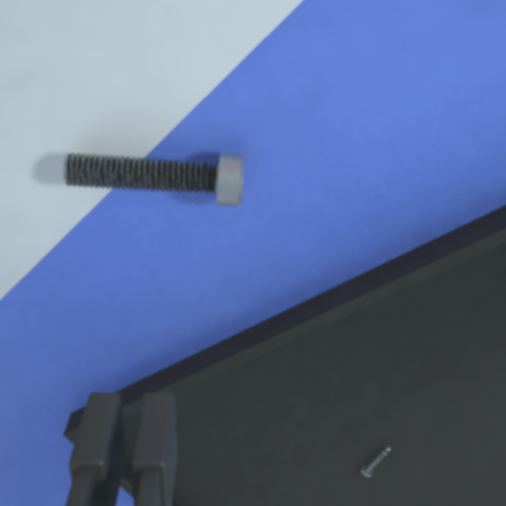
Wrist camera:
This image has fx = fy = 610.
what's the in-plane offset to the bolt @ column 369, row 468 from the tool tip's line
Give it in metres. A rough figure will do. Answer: 0.11 metres to the right, 0.21 metres down
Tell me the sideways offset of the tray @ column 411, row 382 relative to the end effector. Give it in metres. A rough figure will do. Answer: 0.12 metres to the right
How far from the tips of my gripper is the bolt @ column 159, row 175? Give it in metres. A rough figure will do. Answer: 0.15 metres
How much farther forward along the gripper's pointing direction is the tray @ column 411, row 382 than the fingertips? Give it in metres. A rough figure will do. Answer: 0.17 metres
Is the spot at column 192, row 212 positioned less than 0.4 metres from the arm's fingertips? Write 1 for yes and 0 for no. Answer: 1
